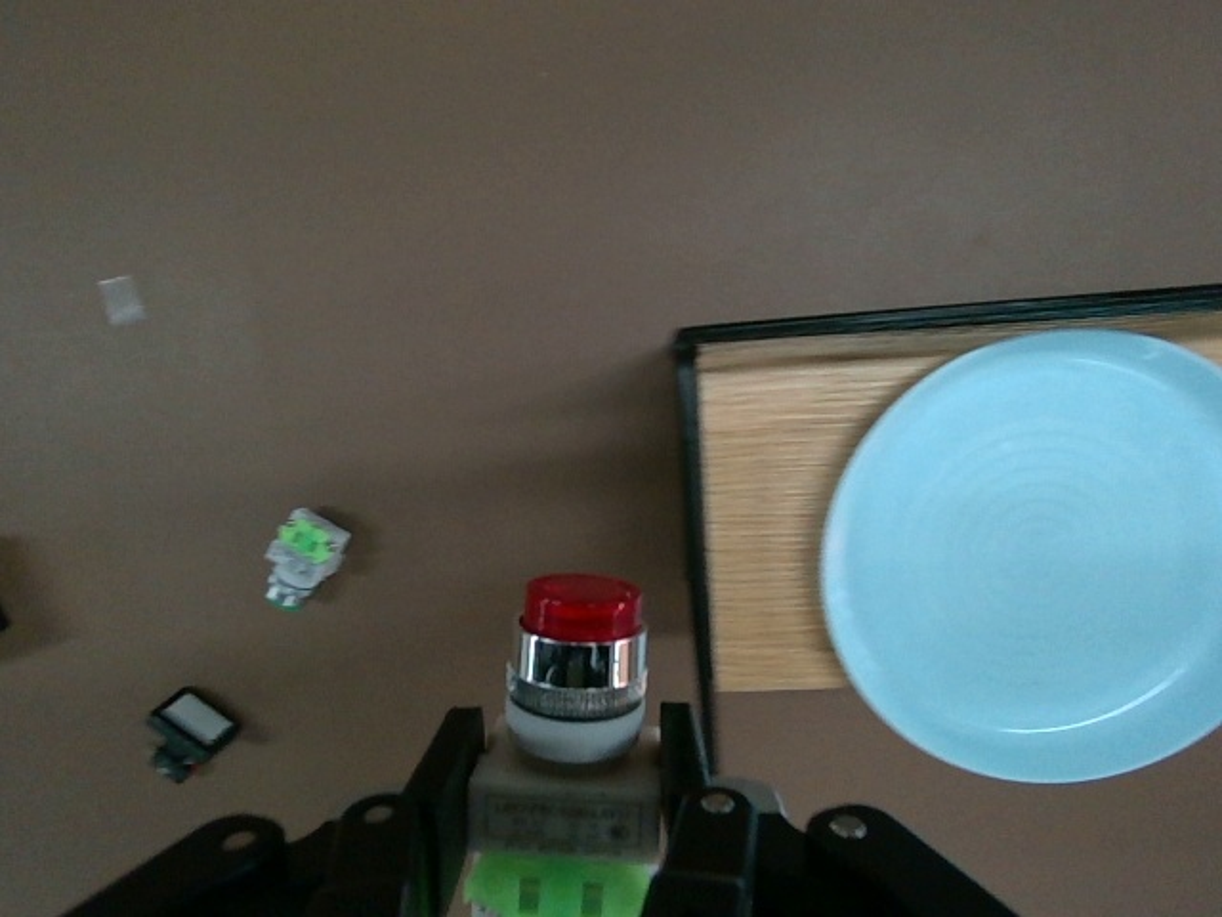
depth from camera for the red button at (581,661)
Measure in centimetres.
14.4 cm
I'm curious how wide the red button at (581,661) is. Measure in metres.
0.028 m
